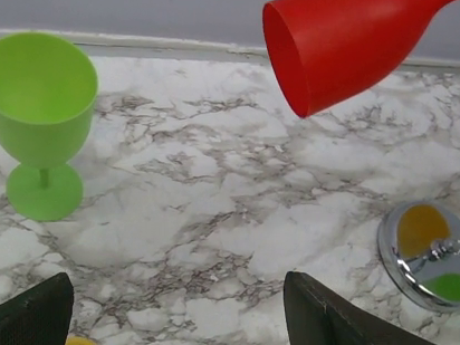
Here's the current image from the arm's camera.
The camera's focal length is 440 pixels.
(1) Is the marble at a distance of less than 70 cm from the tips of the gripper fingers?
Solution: Yes
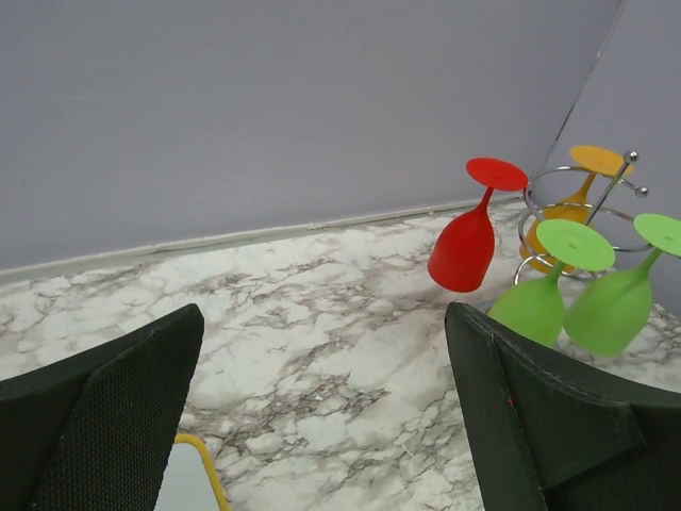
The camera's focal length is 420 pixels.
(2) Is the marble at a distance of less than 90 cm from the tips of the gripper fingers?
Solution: Yes
